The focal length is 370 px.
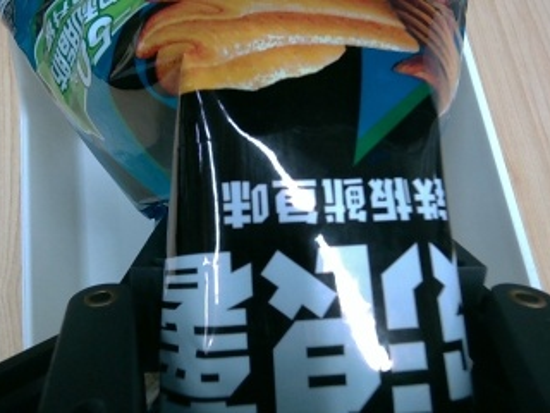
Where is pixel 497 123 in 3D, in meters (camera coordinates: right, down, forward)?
(0.162, -0.061, 0.278)

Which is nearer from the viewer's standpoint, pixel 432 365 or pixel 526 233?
pixel 432 365

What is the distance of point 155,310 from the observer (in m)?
0.07

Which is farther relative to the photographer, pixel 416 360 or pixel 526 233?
pixel 526 233

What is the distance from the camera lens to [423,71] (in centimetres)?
6.9

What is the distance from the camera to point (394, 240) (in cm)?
6.4

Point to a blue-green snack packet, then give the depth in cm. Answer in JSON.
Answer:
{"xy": [79, 78], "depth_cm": 7.8}

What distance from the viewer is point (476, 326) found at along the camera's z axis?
2.95 inches

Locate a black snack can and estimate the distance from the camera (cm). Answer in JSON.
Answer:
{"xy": [308, 258], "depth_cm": 6.2}

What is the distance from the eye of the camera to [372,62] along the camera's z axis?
67mm

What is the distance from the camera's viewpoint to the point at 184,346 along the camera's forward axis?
0.202 feet

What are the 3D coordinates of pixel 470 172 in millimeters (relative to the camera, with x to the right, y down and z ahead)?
(92, -16, 180)

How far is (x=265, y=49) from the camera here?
0.07 m

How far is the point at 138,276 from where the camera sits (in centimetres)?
7.8

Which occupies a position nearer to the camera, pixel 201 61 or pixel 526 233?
pixel 201 61

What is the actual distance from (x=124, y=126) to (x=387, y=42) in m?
0.06

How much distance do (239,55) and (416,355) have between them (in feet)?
0.19

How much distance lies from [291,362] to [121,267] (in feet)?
0.50

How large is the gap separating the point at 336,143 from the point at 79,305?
5.5cm
